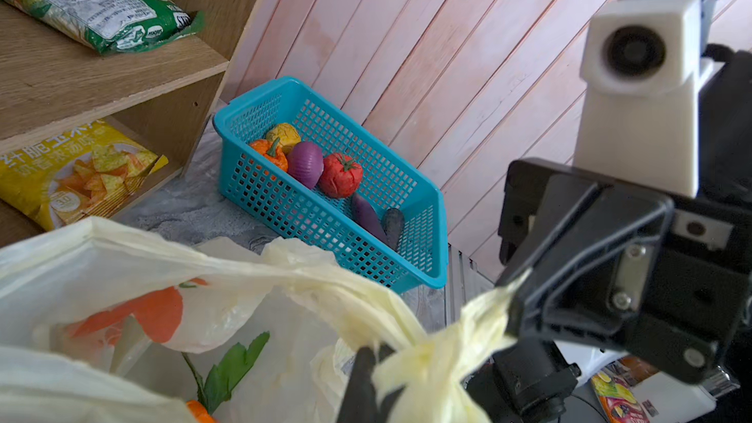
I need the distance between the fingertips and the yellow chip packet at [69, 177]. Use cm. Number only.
36.6
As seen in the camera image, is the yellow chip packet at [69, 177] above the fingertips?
yes
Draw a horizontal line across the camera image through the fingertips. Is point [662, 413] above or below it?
below
